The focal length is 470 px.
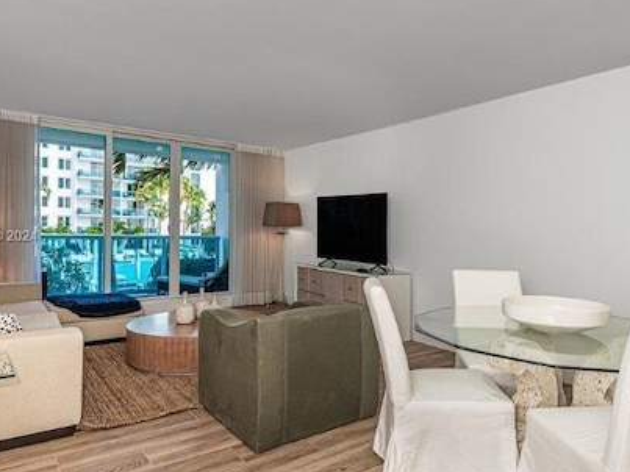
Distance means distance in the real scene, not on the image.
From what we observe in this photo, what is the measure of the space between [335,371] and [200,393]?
98cm

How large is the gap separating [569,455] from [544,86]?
303cm

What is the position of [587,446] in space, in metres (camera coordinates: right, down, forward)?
(0.97, 0.75, 1.61)

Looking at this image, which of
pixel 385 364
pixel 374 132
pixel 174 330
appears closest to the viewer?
pixel 385 364

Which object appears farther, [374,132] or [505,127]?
[374,132]

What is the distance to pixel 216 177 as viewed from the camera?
6.72m

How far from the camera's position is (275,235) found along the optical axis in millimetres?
7063

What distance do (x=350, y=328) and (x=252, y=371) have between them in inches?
24.0

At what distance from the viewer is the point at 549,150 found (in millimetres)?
3710

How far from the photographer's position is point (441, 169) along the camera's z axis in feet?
15.2

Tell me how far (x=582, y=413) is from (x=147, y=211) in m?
5.46

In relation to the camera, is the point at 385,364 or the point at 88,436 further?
the point at 88,436

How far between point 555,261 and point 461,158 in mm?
1327

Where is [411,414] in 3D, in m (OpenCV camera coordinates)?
(0.43, 0.79, 2.02)

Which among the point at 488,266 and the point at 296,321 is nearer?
the point at 296,321

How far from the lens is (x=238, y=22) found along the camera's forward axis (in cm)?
270

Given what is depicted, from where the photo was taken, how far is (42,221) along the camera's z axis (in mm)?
5409

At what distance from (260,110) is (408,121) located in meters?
1.57

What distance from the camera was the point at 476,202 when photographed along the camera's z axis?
429 centimetres

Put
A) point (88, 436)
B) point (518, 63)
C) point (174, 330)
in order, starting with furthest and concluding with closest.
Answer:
point (174, 330) → point (518, 63) → point (88, 436)

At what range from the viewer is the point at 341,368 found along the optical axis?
8.73ft

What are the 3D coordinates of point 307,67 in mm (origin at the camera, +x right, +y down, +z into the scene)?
(-52, -1239, 3441)

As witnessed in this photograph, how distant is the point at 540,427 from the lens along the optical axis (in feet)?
5.88
